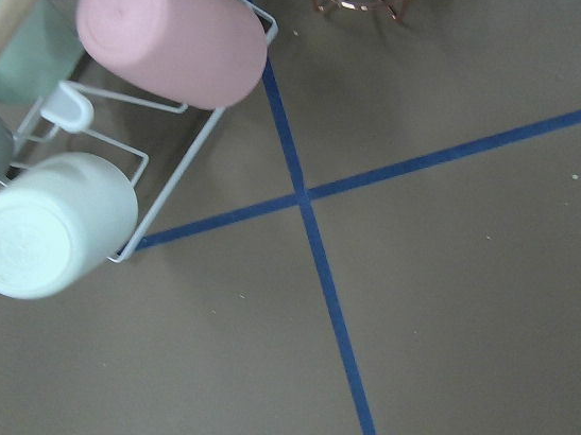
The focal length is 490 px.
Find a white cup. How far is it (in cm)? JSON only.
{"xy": [65, 216], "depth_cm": 23.7}
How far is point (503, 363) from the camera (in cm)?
36.9
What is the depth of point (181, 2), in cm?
23.8
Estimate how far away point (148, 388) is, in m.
0.396
